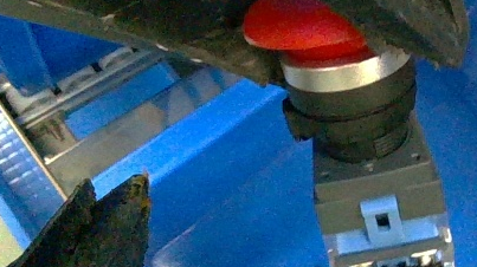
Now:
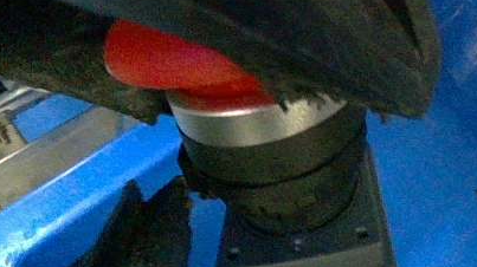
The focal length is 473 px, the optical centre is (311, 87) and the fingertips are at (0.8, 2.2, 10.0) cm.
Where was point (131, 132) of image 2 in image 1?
[195, 114]
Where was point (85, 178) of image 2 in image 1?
[161, 148]
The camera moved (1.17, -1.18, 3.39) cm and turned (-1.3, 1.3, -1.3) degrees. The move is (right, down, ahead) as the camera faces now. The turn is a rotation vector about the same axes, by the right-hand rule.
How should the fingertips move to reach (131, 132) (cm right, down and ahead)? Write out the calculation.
Match in image 1: (195, 114)
Lens distortion: small
Corrected for the turn = (195, 114) rotated by (1.3, -1.3, 1.3) degrees = (183, 101)
Shift in x = 183 − 131 = 52 px
Pixels from centre = 183 − 311 = -128 px
Depth = (focal length × move right − pixels from centre × move ahead) / shift = (473 × 1.17 − (-128) × 3.39) / 52 = (553.41 − (-433.92)) / 52 = 987.33 / 52 = 19.0 cm
Right of the camera = (x − centre x) × depth / focal length = (131 − 311) × 19.0 / 473 = -7.2 cm
Down from the camera = (y − centre y) × depth / focal length = (132 − 87) × 19.0 / 473 = 1.8 cm
Offset = (right, down, depth) − fingertips = (-7.2, 1.8, 19.0) − (0.8, 2.2, 10.0) = (-8.0, -0.4, 9.0) cm
Between the fingers? no
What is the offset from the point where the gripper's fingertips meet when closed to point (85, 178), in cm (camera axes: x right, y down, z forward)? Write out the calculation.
Match in image 1: (161, 148)
Lens distortion: small
Corrected for the turn = (161, 148) rotated by (1.3, -1.3, 1.3) degrees = (148, 134)
Shift in x = 148 − 85 = 63 px
Pixels from centre = 148 − 311 = -163 px
Depth = (focal length × move right − pixels from centre × move ahead) / shift = (473 × 1.17 − (-163) × 3.39) / 63 = (553.41 − (-552.57)) / 63 = 1105.98 / 63 = 17.6 cm
Right of the camera = (x − centre x) × depth / focal length = (85 − 311) × 17.6 / 473 = -8.4 cm
Down from the camera = (y − centre y) × depth / focal length = (178 − 87) × 17.6 / 473 = 3.4 cm
Offset = (right, down, depth) − fingertips = (-8.4, 3.4, 17.6) − (0.8, 2.2, 10.0) = (-9.2, 1.2, 7.6) cm
Between the fingers? no
